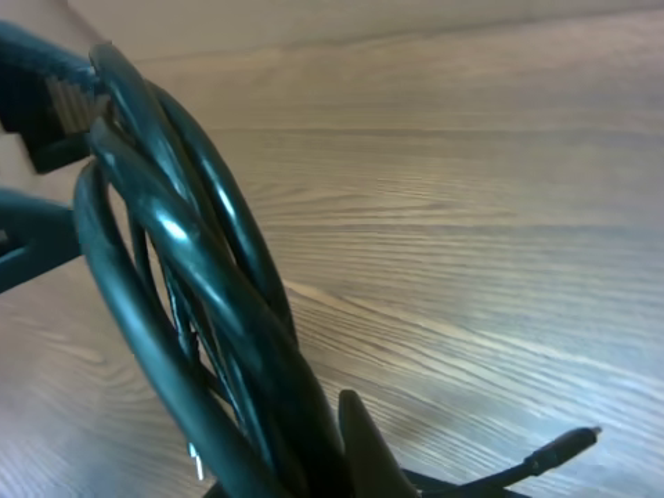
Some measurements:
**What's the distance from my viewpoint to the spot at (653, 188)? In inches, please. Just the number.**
15

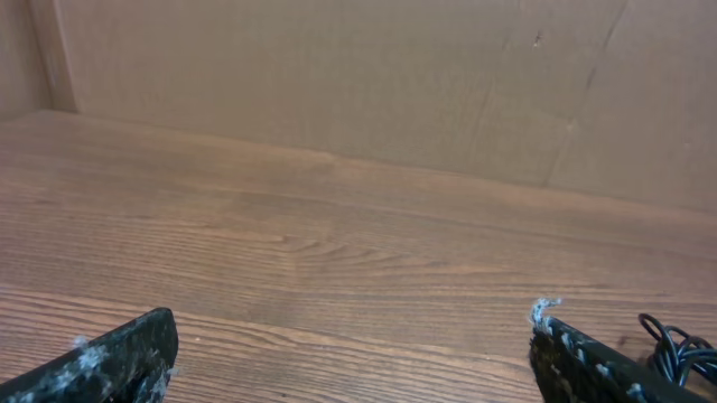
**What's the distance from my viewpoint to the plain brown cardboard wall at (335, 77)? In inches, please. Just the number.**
22

